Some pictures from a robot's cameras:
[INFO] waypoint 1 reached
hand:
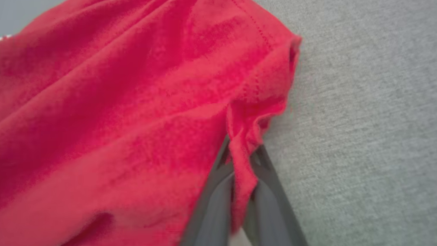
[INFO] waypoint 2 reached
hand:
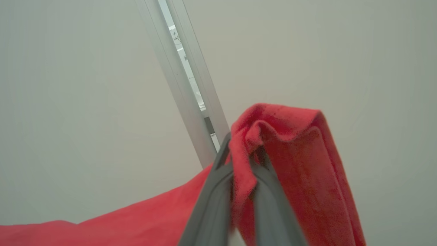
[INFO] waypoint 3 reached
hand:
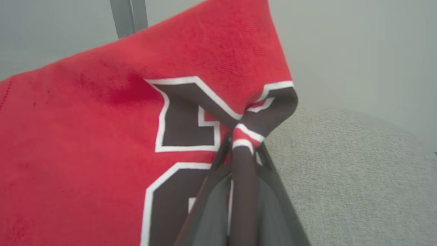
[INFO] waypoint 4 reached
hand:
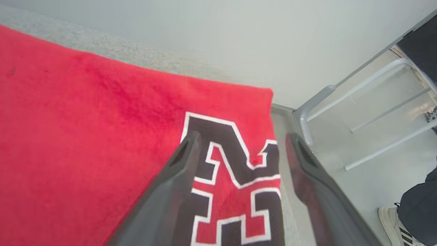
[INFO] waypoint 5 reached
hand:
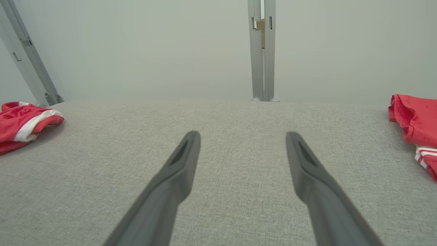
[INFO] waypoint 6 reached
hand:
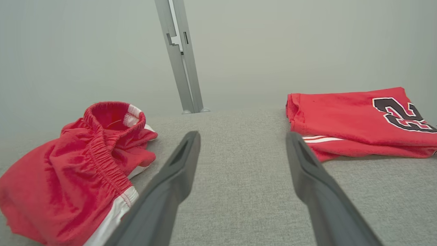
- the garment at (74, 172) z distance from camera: 22.7 cm
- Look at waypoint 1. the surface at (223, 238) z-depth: 6.1 cm
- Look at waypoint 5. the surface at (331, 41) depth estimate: 59.4 cm
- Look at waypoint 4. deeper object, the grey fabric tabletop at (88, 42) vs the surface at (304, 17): the surface at (304, 17)
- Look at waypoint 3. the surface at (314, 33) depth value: 43.7 cm
